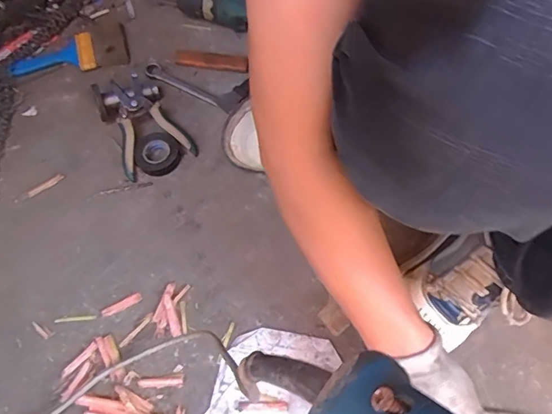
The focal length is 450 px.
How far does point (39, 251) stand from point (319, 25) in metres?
0.511

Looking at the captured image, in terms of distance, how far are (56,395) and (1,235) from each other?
23.6 centimetres

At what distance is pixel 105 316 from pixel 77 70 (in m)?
0.404

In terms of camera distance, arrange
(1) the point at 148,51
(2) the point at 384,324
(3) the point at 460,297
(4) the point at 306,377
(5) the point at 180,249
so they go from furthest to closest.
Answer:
(1) the point at 148,51, (5) the point at 180,249, (3) the point at 460,297, (2) the point at 384,324, (4) the point at 306,377

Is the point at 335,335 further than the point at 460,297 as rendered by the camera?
Yes

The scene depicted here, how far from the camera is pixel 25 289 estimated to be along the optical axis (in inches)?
23.22

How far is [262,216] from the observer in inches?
24.19

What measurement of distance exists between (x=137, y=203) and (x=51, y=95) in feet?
0.829

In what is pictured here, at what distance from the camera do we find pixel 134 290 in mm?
579

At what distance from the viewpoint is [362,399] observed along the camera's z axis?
0.468ft

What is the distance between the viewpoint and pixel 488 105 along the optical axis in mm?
147

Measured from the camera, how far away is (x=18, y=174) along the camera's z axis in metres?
0.666

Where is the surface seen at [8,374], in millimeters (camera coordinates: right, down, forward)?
(-323, 203, 552)

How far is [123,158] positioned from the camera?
64.1 cm

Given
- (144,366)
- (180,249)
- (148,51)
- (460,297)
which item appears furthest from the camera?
(148,51)

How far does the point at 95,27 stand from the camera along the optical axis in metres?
0.762

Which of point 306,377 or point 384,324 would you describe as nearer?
point 306,377

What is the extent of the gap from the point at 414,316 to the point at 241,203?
301mm

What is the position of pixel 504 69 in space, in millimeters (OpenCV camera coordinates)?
(73, -44, 144)

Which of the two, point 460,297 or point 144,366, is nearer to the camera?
point 460,297

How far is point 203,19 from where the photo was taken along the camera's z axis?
0.755 meters

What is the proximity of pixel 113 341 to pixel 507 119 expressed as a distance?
1.725 feet

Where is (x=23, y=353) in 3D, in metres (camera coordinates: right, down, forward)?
(-0.310, 0.180, 0.561)
